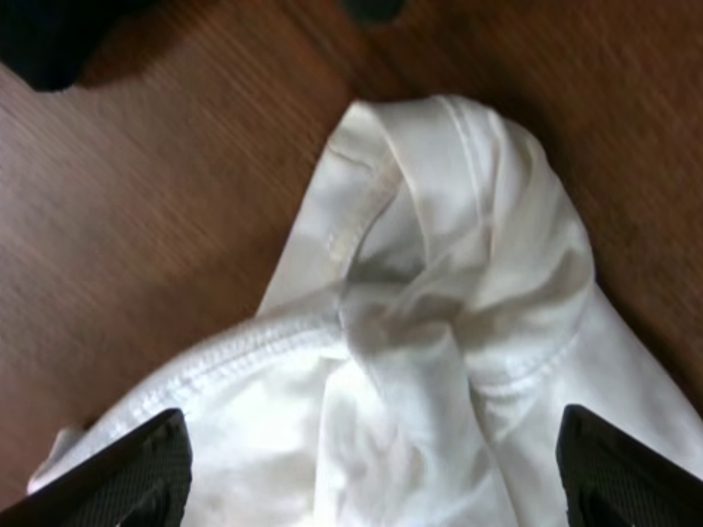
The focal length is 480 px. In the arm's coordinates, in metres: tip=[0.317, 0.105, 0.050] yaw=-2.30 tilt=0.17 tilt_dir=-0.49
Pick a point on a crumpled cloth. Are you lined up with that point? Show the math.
Crumpled cloth: pixel (450, 293)
Spot straight below the gripper: (380, 343)
Error right in the picture ≈ 0.020 m
Error up in the picture ≈ 0.010 m
Picture right, in the arm's axes = (cos(yaw), sin(yaw)) = (cos(-2.30), sin(-2.30)) = (-0.666, -0.746)
Picture up, in the arm's axes = (-sin(yaw), cos(yaw)) = (0.746, -0.666)
Move = error right · picture right + error up · picture up = 0.020 · (-0.666, -0.746) + 0.010 · (0.746, -0.666) = (-0.006, -0.022) m
New position = tip + move = (0.317, 0.105) + (-0.006, -0.022) = (0.311, 0.083) m
Length of the move = √((-0.006)² + (-0.022)²) = 0.023 m
Lined up (within 0.02 m)? 0.023 ≥ 0.02, so no
